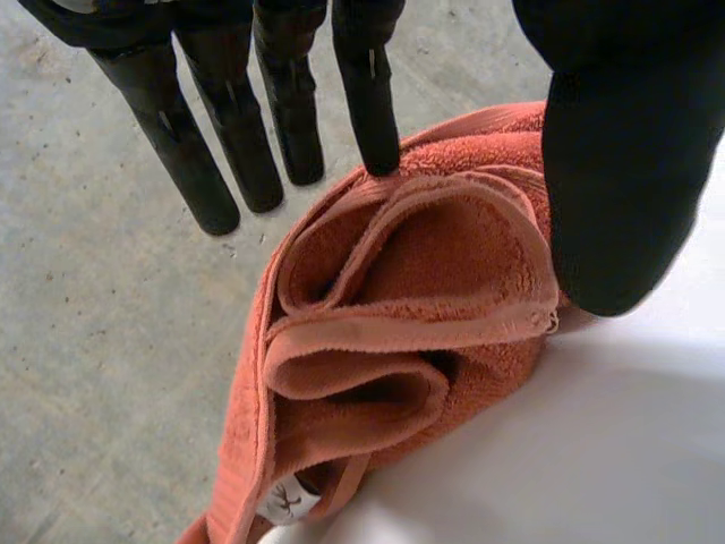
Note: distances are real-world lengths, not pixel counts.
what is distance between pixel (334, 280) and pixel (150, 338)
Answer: around 28.1 cm
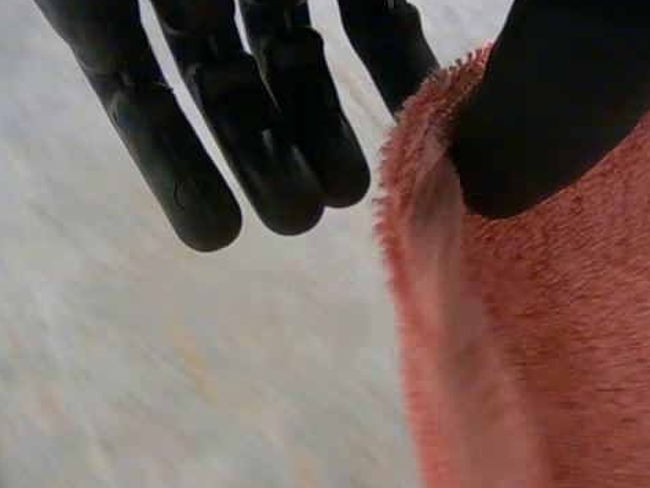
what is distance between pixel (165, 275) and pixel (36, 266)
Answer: around 14.3 cm
